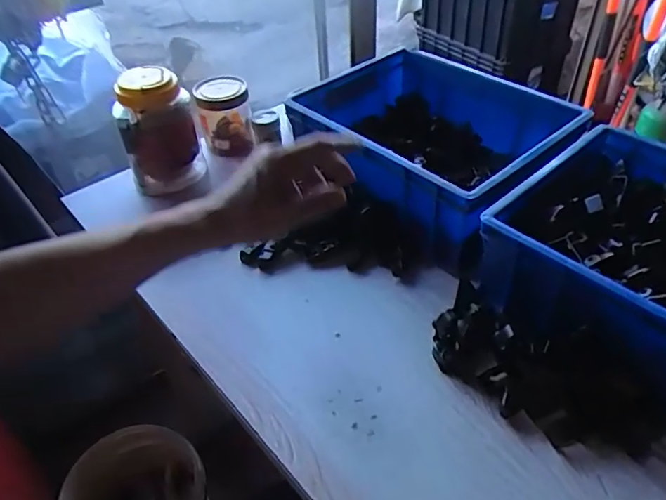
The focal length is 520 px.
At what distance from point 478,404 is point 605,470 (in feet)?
0.398

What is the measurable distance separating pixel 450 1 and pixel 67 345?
215.1 cm

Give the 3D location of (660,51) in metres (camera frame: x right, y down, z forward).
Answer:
(1.027, -0.623, 1.637)

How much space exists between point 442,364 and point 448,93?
481mm

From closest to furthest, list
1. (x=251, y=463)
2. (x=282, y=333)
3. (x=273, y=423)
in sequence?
(x=273, y=423) → (x=282, y=333) → (x=251, y=463)

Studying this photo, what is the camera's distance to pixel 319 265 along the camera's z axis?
0.673 meters

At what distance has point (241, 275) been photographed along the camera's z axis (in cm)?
66.8

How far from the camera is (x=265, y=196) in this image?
45.0cm

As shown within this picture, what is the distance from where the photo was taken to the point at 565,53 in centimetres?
233.3

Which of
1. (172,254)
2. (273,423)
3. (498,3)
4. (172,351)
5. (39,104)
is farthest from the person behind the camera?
(498,3)

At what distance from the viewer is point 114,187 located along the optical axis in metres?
0.790

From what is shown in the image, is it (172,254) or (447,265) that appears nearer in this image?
(172,254)

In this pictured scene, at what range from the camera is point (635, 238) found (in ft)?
1.925

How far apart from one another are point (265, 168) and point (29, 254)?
19.4 centimetres

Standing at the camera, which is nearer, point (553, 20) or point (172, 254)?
point (172, 254)

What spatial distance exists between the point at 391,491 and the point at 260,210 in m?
0.277

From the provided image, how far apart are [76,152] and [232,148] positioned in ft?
1.544

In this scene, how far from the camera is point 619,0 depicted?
181.1cm

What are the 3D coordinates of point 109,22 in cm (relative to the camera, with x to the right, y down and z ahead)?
(-90.7, -92.4, 211.4)

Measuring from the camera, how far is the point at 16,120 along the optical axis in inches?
41.45

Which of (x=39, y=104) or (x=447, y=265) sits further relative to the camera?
(x=39, y=104)

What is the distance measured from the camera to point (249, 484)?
3.642 ft

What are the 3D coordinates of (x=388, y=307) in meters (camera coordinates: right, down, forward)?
(0.066, 0.068, 0.617)
